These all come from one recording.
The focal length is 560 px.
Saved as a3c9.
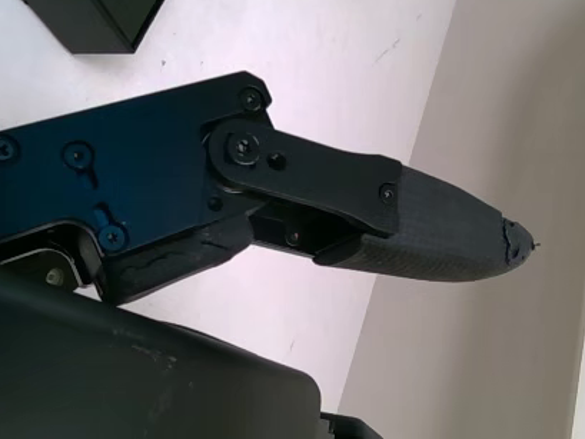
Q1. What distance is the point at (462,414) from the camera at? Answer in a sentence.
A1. The estimated depth of the point at (462,414) from the camera is 79.1 centimetres.

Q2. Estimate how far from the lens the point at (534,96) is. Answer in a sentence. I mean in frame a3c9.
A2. Measured from the camera, the point at (534,96) is 94.6 centimetres away.

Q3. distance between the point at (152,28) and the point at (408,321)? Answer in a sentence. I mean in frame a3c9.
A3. Measured point to point, the point at (152,28) and the point at (408,321) are 65.8 centimetres apart.

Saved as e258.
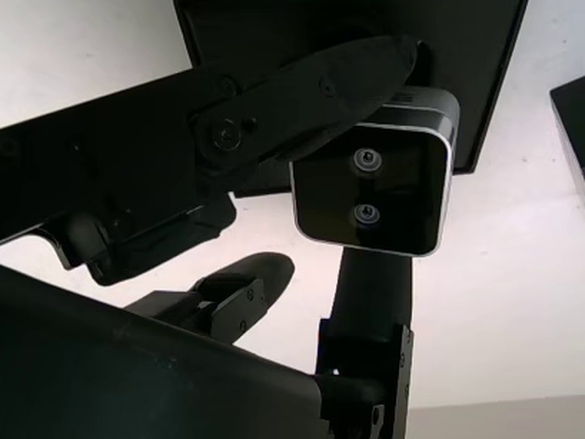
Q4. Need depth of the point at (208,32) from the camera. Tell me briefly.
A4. The point at (208,32) is at a depth of 14.0 centimetres.

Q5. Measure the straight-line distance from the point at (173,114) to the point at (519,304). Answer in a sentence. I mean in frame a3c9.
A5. The Euclidean distance from the point at (173,114) to the point at (519,304) measures 82.9 centimetres.

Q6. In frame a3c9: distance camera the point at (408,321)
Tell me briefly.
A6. The point at (408,321) sits 85.3 centimetres from the camera.

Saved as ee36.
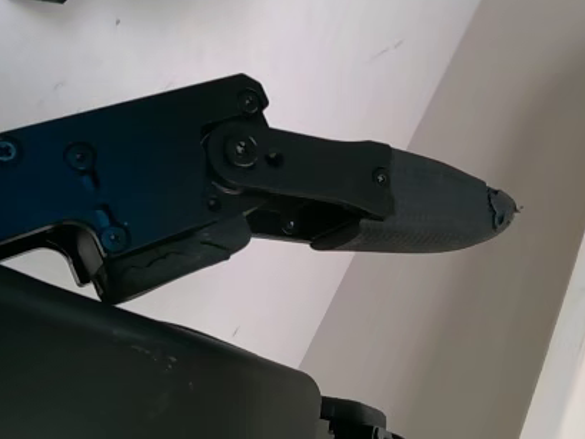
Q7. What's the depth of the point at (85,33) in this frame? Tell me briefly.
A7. The point at (85,33) is at a depth of 28.5 centimetres.

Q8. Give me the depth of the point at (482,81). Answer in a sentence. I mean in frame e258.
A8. The estimated depth of the point at (482,81) from the camera is 15.7 centimetres.

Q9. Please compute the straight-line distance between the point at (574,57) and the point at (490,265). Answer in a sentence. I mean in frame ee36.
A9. The Euclidean distance from the point at (574,57) to the point at (490,265) measures 39.4 centimetres.

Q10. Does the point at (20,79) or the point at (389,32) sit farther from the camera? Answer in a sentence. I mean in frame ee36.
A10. Of the point at (20,79) and the point at (389,32), the one with the larger depth is the point at (389,32).

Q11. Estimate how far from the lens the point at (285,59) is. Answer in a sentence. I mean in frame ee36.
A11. The distance from the camera to the point at (285,59) is 46.3 centimetres.

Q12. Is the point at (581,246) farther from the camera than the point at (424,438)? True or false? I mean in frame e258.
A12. False

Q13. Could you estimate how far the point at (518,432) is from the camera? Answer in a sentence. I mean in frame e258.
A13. The z-distance from the camera to the point at (518,432) is 76.0 centimetres.

